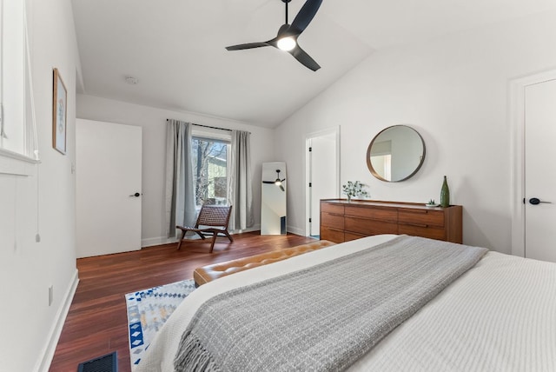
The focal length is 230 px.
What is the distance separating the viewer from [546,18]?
86.6 inches

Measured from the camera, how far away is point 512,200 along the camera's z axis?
7.79 ft

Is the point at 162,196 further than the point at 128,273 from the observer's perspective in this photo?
Yes

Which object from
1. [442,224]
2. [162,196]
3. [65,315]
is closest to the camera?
[65,315]

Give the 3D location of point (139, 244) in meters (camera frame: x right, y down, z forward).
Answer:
(-2.15, 0.91, 3.61)

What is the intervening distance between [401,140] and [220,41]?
2.69 m

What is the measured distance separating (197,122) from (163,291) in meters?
3.08

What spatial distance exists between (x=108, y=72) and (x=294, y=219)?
12.6ft

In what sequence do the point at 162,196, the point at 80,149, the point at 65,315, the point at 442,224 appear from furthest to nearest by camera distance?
the point at 162,196 > the point at 80,149 > the point at 442,224 > the point at 65,315

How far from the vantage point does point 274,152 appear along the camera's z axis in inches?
213

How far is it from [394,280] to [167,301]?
6.27 ft

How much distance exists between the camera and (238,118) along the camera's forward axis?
15.4 feet

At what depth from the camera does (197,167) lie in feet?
14.9

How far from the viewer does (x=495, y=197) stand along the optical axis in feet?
8.14

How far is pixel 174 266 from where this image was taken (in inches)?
115

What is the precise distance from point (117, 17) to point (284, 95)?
98.8 inches

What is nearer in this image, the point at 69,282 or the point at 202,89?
the point at 69,282

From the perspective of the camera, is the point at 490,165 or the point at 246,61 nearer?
the point at 490,165

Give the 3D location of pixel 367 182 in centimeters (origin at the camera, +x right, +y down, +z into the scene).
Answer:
(137, -6, 354)

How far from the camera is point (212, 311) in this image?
2.65 feet

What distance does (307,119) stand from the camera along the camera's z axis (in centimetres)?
452

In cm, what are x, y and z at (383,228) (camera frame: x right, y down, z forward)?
(129, 52, 285)

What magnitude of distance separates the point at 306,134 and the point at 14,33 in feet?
12.9
